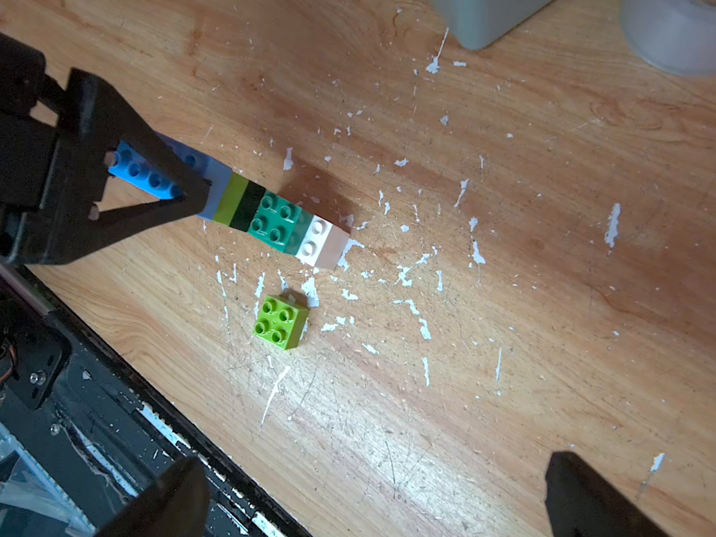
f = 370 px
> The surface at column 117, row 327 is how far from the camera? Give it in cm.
The depth is 37.4 cm.
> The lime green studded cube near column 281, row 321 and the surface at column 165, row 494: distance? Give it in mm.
It's about 209 mm.
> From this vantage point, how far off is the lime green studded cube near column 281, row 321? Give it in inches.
It's about 11.5 in away.
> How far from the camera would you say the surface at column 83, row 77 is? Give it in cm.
Approximately 14.5 cm.
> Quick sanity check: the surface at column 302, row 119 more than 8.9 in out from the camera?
Yes
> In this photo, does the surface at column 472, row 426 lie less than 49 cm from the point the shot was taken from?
Yes
